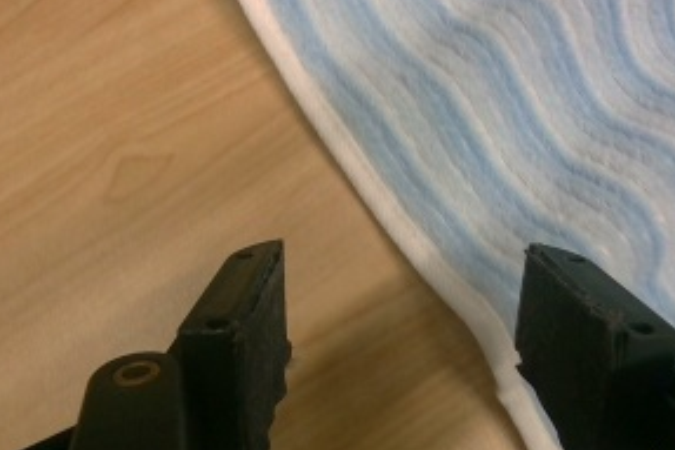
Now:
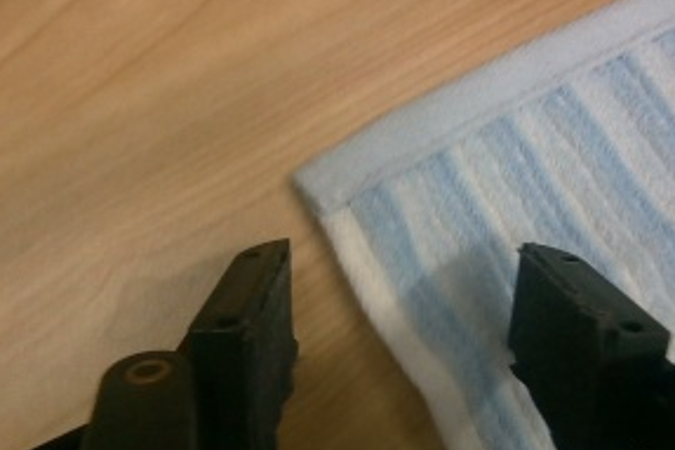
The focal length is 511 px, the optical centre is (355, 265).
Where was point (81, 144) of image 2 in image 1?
[94, 61]
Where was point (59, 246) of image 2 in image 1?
[76, 134]
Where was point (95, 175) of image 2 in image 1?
[104, 83]
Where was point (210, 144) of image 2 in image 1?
[191, 59]
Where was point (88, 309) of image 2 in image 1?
[96, 179]
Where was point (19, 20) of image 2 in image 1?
out of view
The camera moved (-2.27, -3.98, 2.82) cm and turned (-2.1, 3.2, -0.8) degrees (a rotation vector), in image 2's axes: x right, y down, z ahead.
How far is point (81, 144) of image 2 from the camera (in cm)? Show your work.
In image 1: (94, 61)
Lens distortion: small
Corrected for the turn = (94, 61) rotated by (2.1, -3.2, 0.8) degrees = (56, 28)
Shift in y = 28 - 144 = -116 px
Pixels from centre = 28 - 265 = -237 px
Depth = (focal length * move down - pixels from centre * move ahead) / shift = (511 * (-3.98) - (-237) * 2.82) / (-116) = (-2033.78 - (-668.34)) / (-116) = -1365.44 / (-116) = 11.8 cm
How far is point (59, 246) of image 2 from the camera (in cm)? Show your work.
In image 1: (76, 134)
Lens distortion: small
Corrected for the turn = (76, 134) rotated by (2.1, -3.2, 0.8) degrees = (37, 105)
Shift in y = 105 - 246 = -141 px
Pixels from centre = 105 - 265 = -160 px
Depth = (focal length * move down - pixels from centre * move ahead) / shift = (511 * (-3.98) - (-160) * 2.82) / (-141) = (-2033.78 - (-451.2)) / (-141) = -1582.58 / (-141) = 11.2 cm
